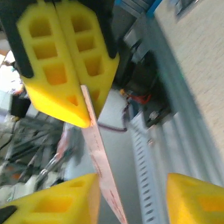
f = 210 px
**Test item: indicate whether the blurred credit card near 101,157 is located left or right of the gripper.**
I'd say left.

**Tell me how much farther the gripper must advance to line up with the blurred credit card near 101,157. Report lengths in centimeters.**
Still 2.2 cm.

